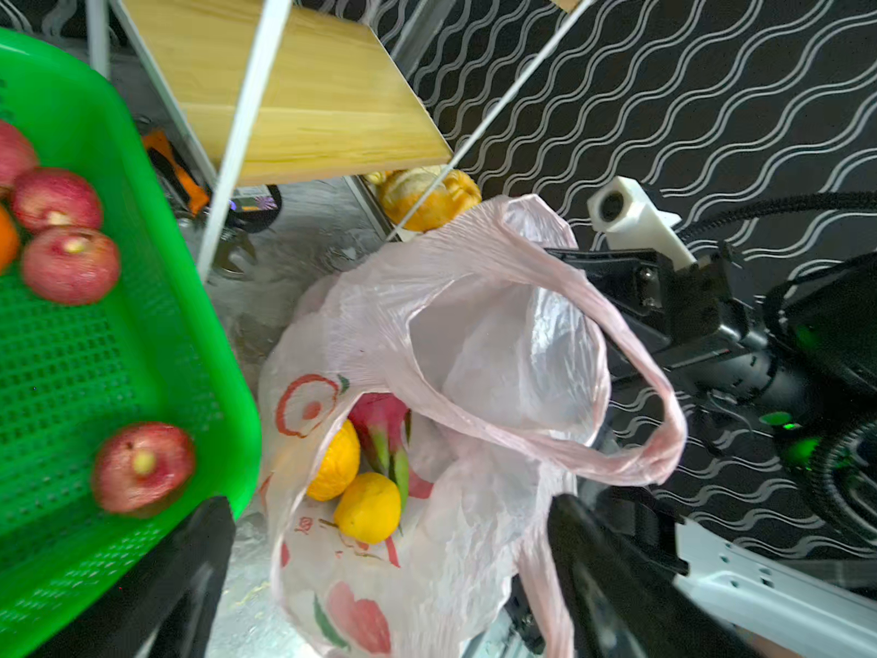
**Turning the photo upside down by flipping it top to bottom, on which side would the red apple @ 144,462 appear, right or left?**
left

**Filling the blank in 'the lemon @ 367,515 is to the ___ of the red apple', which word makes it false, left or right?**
left

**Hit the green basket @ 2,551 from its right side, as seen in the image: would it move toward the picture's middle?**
no

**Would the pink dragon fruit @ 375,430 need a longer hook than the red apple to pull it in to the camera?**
yes

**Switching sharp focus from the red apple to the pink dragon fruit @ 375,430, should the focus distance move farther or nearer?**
farther

